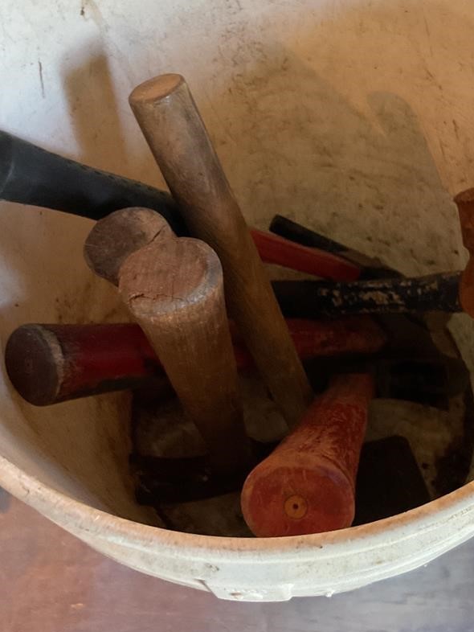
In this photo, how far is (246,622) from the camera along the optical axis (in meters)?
0.60

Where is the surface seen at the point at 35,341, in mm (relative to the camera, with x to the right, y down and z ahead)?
(-123, 15, 500)

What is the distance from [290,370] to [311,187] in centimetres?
21

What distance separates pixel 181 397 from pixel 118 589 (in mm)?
173

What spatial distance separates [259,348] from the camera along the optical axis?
1.98 ft

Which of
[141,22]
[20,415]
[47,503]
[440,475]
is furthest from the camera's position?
[440,475]

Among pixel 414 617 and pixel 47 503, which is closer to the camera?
pixel 47 503

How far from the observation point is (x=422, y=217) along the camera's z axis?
69 cm

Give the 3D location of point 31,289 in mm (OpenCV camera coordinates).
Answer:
(-145, -19, 577)

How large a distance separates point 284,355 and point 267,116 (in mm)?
213

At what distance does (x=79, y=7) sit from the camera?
1.76ft

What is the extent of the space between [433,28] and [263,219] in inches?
10.5

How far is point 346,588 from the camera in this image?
1.53 ft

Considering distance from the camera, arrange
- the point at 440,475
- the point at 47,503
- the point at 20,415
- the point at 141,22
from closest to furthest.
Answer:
the point at 47,503
the point at 20,415
the point at 141,22
the point at 440,475

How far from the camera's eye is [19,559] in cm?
64

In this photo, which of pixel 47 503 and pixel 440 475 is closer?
pixel 47 503

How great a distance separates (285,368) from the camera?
61cm

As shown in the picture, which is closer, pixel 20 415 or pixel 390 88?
pixel 20 415

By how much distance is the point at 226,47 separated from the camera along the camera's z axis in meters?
0.62

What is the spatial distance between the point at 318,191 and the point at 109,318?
0.74 ft

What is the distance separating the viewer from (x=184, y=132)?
49 centimetres

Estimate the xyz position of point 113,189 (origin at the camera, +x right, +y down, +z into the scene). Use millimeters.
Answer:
(-83, -85, 539)

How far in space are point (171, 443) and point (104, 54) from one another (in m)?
0.34
